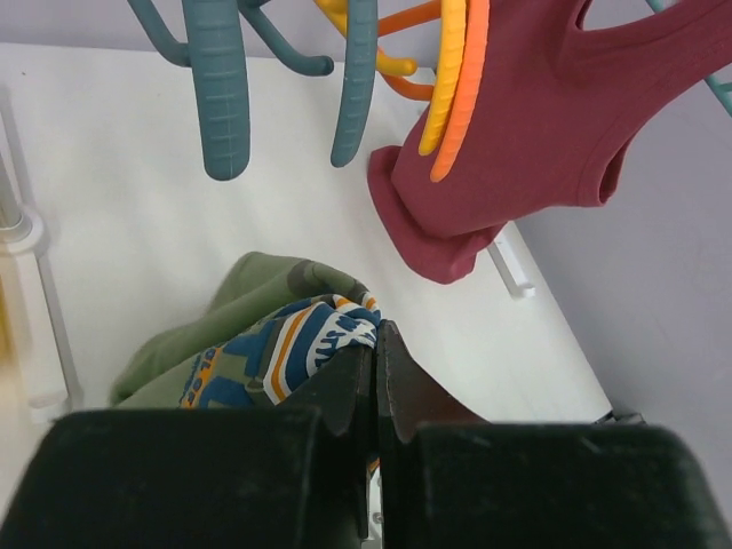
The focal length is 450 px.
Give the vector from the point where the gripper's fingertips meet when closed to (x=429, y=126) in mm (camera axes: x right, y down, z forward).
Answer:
(22, -79, 29)

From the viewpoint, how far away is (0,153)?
1.452ft

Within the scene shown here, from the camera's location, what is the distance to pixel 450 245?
0.639 m

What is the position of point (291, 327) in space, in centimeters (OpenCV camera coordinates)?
(-2.4, 1.6, 13.5)

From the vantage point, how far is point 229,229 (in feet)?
1.790

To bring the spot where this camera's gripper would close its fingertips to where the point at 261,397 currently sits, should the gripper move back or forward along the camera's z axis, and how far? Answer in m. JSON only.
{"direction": "back", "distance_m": 0.024}

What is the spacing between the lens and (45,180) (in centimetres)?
47.3

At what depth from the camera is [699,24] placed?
352mm

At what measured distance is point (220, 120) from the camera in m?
0.126

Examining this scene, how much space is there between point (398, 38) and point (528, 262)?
450 mm

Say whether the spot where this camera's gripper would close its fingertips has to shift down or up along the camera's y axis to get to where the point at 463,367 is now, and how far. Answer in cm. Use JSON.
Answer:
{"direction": "down", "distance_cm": 10.9}

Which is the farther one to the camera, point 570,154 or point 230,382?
point 570,154

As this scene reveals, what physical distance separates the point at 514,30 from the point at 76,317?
540mm

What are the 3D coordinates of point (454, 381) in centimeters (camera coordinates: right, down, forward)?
(11.1, 14.3, 60.0)

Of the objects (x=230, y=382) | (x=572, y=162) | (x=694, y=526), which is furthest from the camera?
(x=572, y=162)

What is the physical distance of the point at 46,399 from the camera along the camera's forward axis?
1.247ft

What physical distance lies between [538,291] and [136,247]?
602 mm

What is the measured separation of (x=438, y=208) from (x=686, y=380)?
0.450 m

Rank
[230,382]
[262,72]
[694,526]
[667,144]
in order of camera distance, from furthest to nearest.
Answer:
[262,72] → [667,144] → [230,382] → [694,526]

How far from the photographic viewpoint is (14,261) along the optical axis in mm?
412

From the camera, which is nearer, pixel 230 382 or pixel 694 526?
pixel 694 526

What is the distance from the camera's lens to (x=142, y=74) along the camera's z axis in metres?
0.580

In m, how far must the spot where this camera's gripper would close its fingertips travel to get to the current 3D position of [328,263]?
0.444

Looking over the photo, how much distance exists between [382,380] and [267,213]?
1.684ft

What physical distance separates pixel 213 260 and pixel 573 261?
1.907 feet

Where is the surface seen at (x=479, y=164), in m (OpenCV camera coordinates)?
(0.133, -0.137, 0.551)

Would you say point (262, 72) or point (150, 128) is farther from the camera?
point (262, 72)
